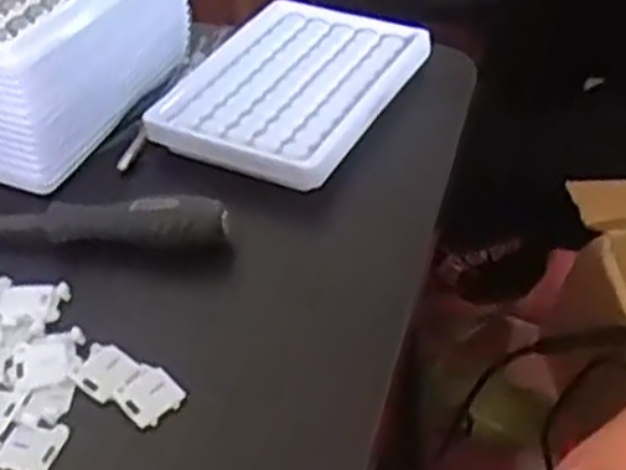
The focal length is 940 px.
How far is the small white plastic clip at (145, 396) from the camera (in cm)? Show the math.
Endpoints: (170, 376), (128, 418)
True size ≈ 2.2 cm
Size in the image = √((170 − 128)² + (418 − 376)²) = 59 px
Depth = focal length × true size / size in the image = 940 × 2.2 / 59 = 35.1 cm
